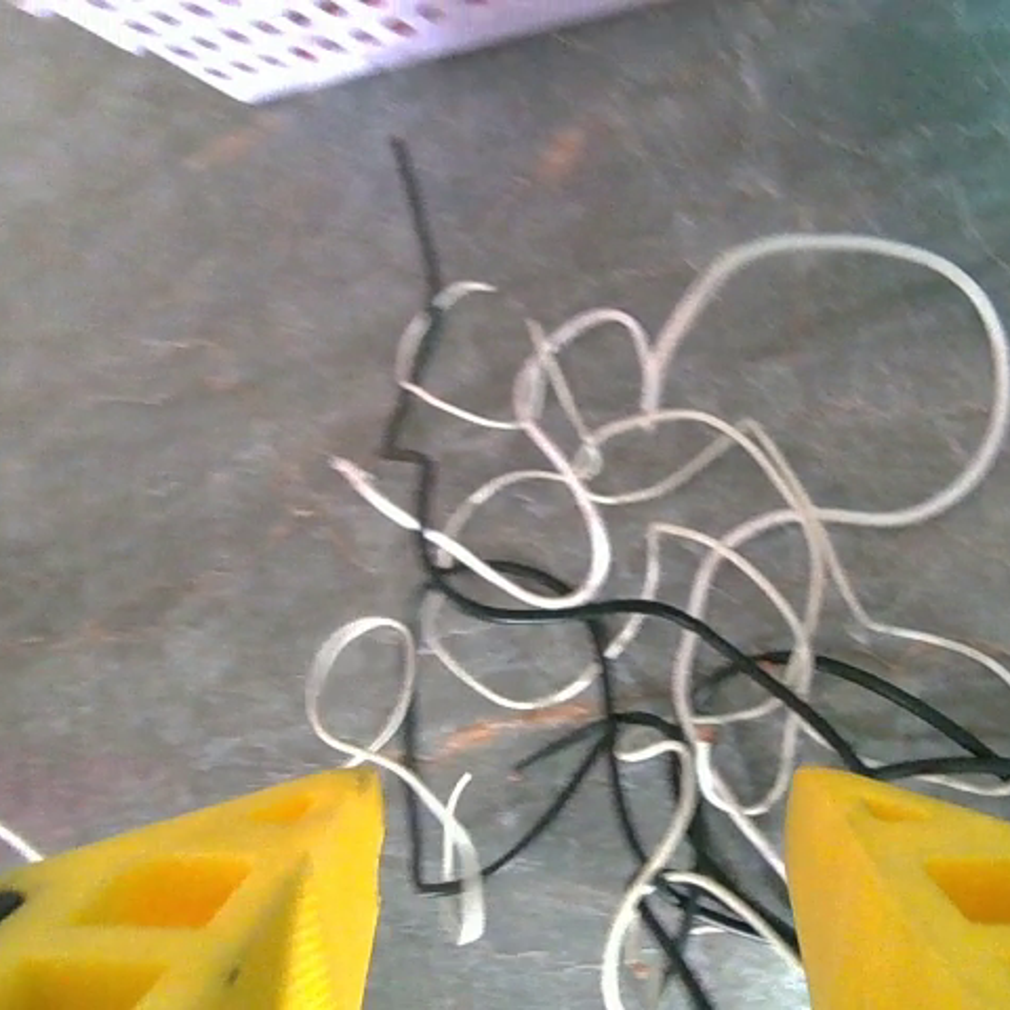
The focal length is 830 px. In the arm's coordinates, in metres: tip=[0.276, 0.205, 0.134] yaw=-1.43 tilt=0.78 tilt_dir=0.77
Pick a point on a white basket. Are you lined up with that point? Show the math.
White basket: pixel (259, 51)
Spot straight below the gripper: (832, 713)
Error right in the image ≈ -0.177 m
Error up in the image ≈ 0.217 m
Image right, in the arm's axes = (cos(yaw), sin(yaw)) = (cos(-1.43), sin(-1.43)) = (0.140, -0.990)
Image up, in the arm's axes = (-sin(yaw), cos(yaw)) = (0.990, 0.140)
Move = error right * image right + error up * image up = -0.177 * (0.140, -0.990) + 0.217 * (0.990, 0.140) = (0.190, 0.206) m
Target = tip + move = (0.276, 0.205) + (0.190, 0.206) = (0.466, 0.411) m
Length of the move = sqrt(0.190^2 + 0.206^2) = 0.280 m
Lined up (within 0.02 m)? 0.280 >= 0.02, so no
